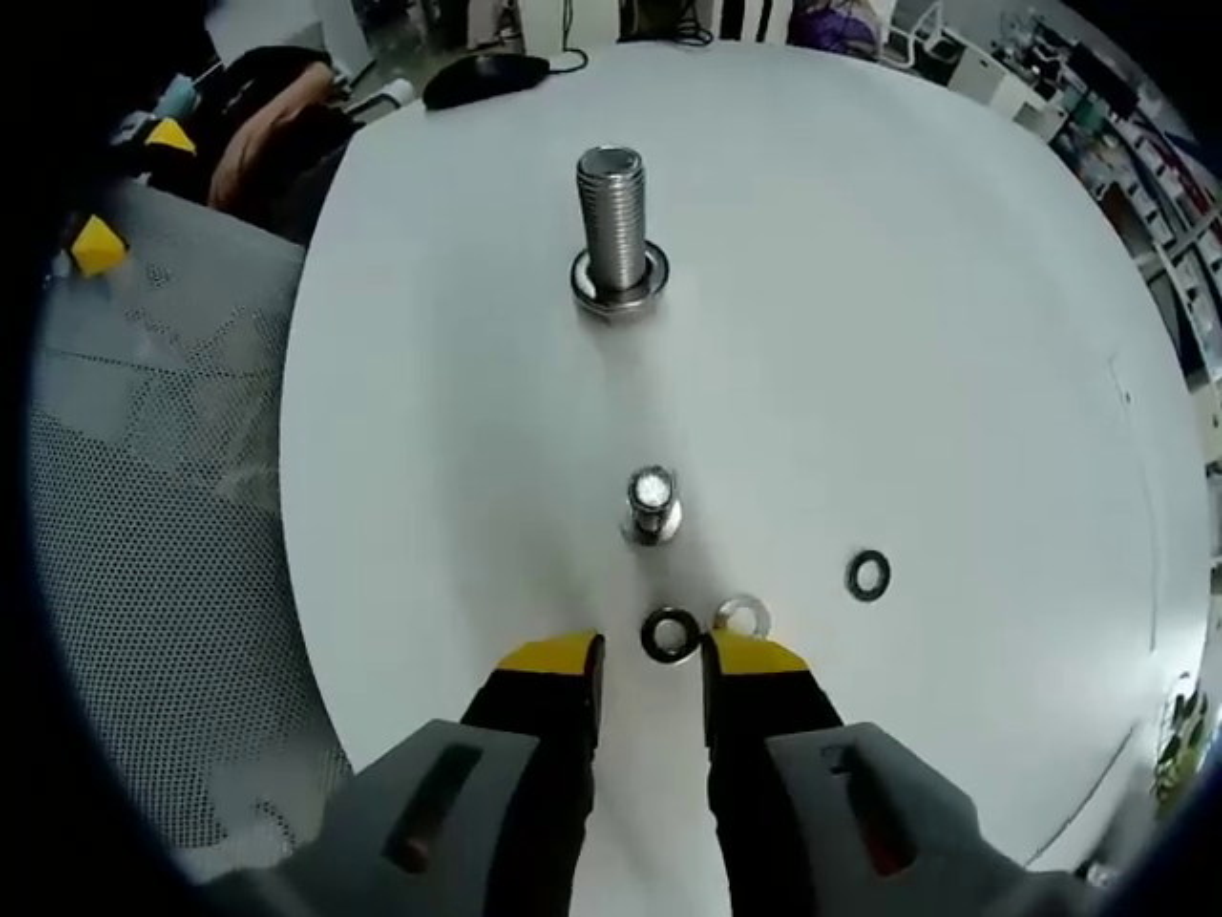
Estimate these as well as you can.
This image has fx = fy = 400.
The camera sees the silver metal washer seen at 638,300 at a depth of 14.0 cm.
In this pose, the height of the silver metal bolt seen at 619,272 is 7.3 cm.
